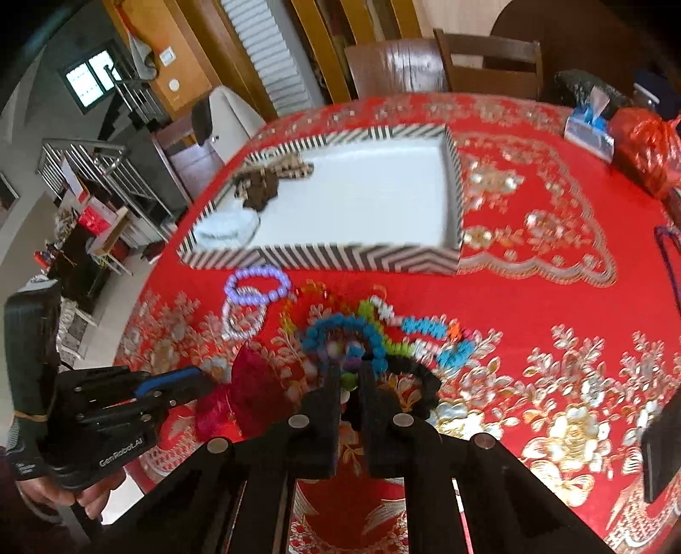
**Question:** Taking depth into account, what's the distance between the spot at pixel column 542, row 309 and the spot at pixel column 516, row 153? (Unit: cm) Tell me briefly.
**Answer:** 25.3 centimeters or so.

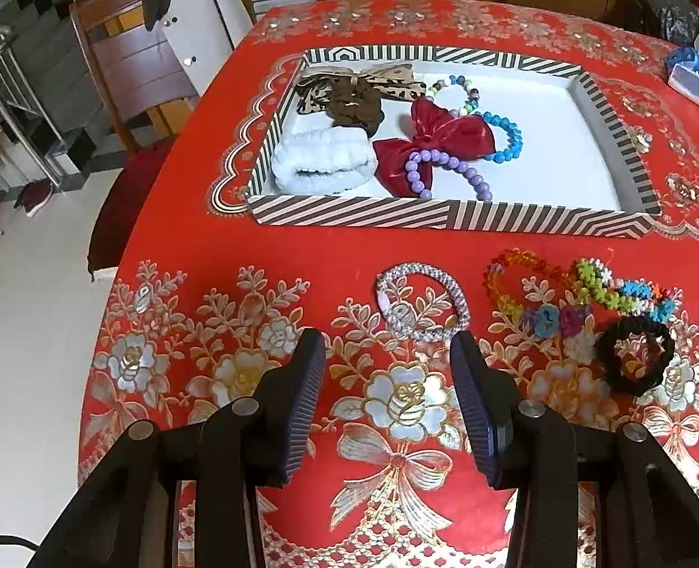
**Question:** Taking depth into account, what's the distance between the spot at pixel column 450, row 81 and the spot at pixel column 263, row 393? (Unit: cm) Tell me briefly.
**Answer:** 37.1 centimeters or so.

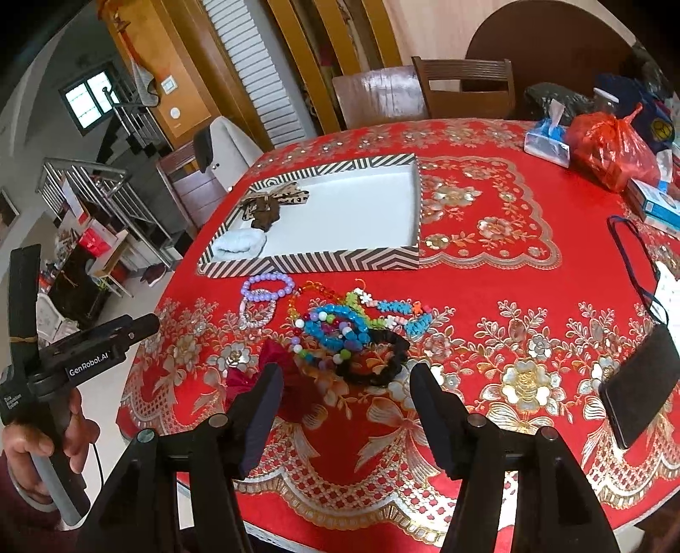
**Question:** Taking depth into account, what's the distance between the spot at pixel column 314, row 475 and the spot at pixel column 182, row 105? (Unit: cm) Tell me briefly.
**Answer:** 146.0 centimeters or so.

